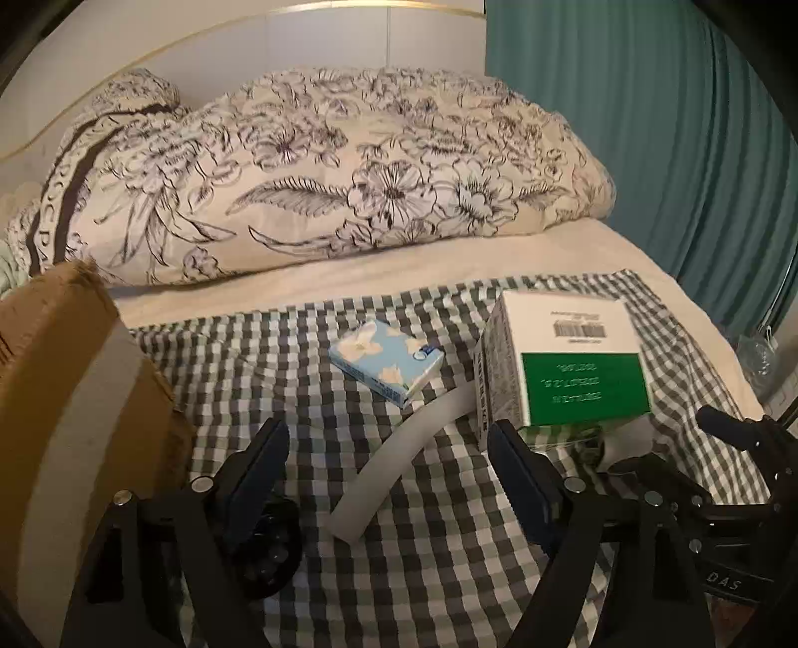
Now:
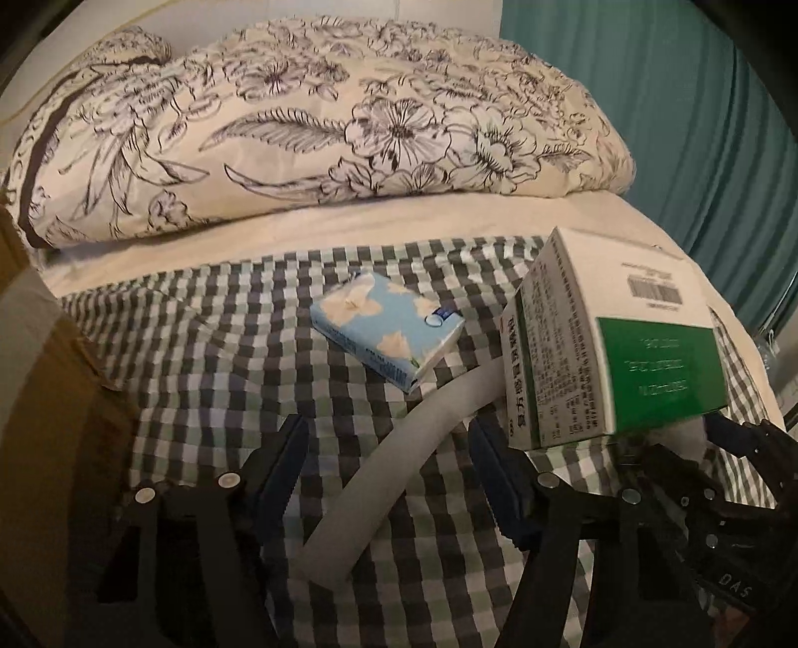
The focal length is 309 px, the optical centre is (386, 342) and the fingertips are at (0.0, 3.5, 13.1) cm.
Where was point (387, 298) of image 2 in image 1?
[386, 340]
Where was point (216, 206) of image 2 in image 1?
[243, 260]
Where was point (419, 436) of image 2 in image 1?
[410, 438]
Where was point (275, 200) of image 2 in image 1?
[292, 256]
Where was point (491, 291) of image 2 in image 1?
[467, 329]
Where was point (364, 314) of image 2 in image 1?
[369, 353]
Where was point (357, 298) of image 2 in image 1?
[364, 341]
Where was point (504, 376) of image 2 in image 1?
[475, 394]
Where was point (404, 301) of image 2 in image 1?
[398, 342]
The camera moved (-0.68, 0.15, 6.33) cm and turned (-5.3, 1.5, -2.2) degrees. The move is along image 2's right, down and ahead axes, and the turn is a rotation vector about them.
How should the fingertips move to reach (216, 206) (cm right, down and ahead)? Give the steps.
Same point in image 1: (243, 260)
Lens distortion: too large to triangulate
Depth ≈ 24.1 cm
Right of the camera ≈ -16.2 cm
Down from the camera ≈ -13.0 cm
From the fingertips = (right, down, depth) − fingertips = (-16.2, -13.0, 24.1) − (0.0, 3.5, 13.1) = (-16.2, -16.5, 11.0) cm
Between the fingers? no
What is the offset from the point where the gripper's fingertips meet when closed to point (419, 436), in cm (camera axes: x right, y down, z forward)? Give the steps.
Same point in image 1: (410, 438)
Lens distortion: small
Without the rotation = (410, 438) rotated by (5.3, -1.5, 2.2) degrees = (398, 408)
Disparity in y = 408 − 436 = -28 px
Pixels from centre = 408 − 342 = 66 px
Depth = (focal length × move down − pixels from centre × move ahead) / disparity = (309 × 0.15 − 66 × 6.33) / (-28) = (46.35 − 417.78) / (-28) = -371.43 / (-28) = 13.3 cm
Right of the camera ≈ 1.5 cm
Down from the camera ≈ 4.2 cm
From the fingertips = (right, down, depth) − fingertips = (1.5, 4.2, 13.3) − (0.0, 3.5, 13.1) = (1.5, 0.7, 0.2) cm
Between the fingers? yes
